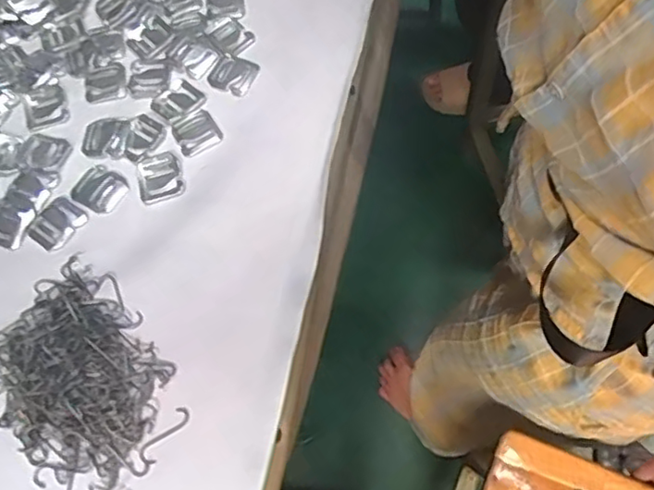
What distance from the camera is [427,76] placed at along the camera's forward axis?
131.2cm

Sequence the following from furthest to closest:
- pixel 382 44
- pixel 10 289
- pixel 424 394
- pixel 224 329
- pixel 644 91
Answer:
pixel 424 394
pixel 382 44
pixel 10 289
pixel 224 329
pixel 644 91

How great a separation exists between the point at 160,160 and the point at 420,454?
838 millimetres

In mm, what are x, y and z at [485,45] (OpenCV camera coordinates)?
(283, -355, 1042)

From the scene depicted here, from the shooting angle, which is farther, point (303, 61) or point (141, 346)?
point (303, 61)

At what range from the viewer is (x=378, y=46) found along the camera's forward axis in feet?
1.72

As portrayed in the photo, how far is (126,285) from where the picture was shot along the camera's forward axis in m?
0.44

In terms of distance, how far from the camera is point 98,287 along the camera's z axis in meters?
0.44

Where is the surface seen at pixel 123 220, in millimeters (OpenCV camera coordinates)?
(-138, -18, 459)

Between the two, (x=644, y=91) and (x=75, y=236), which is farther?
(x=75, y=236)

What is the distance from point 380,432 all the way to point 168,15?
2.760 ft

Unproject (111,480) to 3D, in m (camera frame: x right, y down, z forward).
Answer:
(-0.123, 0.138, 0.395)

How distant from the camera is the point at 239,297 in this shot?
1.384ft

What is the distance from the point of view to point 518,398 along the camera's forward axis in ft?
1.68

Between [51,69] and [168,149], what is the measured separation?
0.12 meters

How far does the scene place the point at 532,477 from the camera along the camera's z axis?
499 mm

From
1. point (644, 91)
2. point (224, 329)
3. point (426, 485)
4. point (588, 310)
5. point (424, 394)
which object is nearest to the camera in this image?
point (644, 91)

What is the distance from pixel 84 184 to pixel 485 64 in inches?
31.24

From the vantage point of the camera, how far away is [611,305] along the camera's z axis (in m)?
0.36

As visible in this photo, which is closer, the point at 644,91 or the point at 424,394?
the point at 644,91

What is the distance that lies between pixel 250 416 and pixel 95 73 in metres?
0.29

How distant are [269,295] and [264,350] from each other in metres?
0.04

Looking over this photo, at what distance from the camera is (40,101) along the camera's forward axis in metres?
0.50
